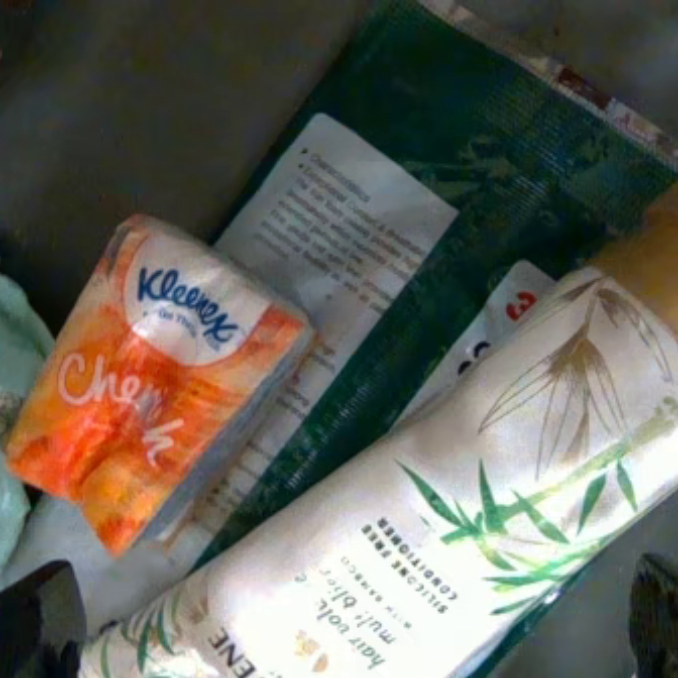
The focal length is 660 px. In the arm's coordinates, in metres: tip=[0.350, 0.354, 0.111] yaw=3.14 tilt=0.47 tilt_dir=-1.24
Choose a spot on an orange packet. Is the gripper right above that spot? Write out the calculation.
Orange packet: at (180, 340)
Going straight down, the gripper lands at: (404, 489)
Error right in the image: about -0.052 m
Error up in the image: about 0.038 m
Image right, in the arm's axes = (cos(yaw), sin(yaw)) = (cos(3.14), sin(3.14)) = (-1.000, 0.002)
Image up, in the arm's axes = (-sin(yaw), cos(yaw)) = (-0.002, -1.000)
Move = error right * image right + error up * image up = -0.052 * (-1.000, 0.002) + 0.038 * (-0.002, -1.000) = (0.052, -0.038) m
Goal = tip + move = (0.350, 0.354) + (0.052, -0.038) = (0.402, 0.316) m
Length of the move = sqrt(0.052^2 + (-0.038)^2) = 0.064 m
Lined up (within 0.02 m)? 0.064 >= 0.02, so no
